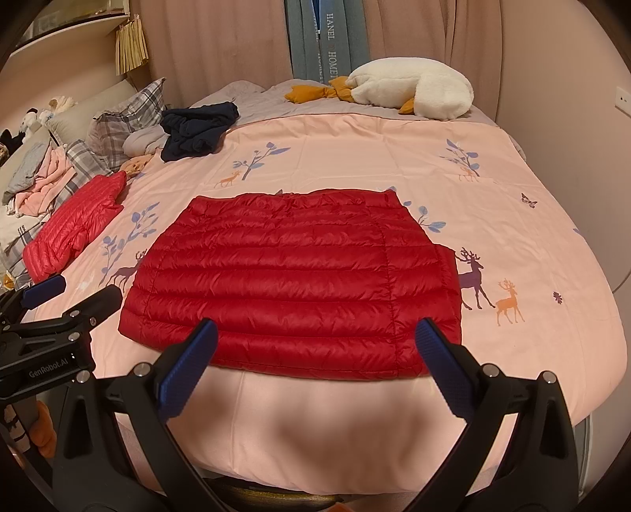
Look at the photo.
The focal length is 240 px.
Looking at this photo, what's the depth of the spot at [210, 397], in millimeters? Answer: approximately 226 millimeters
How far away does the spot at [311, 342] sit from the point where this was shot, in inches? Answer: approximately 8.5 inches
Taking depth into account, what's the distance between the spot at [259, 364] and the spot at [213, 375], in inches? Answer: approximately 3.1 inches
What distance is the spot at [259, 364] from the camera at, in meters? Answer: approximately 0.221 meters
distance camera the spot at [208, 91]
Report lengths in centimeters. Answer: approximately 124.6 centimeters
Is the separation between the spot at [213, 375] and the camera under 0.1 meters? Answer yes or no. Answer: no
